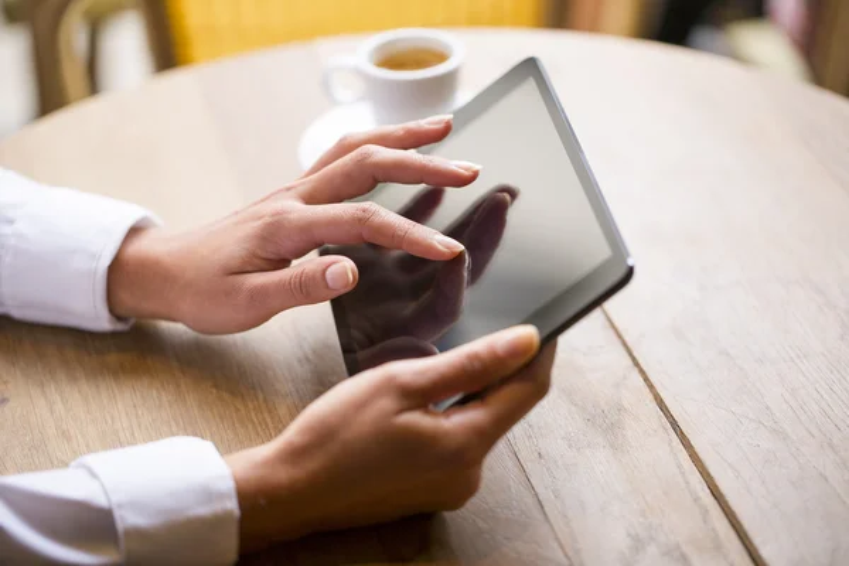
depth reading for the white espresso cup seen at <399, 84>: 32.0 in.
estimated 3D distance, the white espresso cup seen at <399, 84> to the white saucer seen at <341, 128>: 2.5 in.
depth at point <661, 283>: 29.4 in.
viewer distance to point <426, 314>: 26.1 in.
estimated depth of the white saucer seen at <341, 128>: 33.9 in.
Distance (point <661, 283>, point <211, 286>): 9.7 in.
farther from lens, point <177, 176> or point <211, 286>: Point <177, 176>.
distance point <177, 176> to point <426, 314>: 10.0 in.
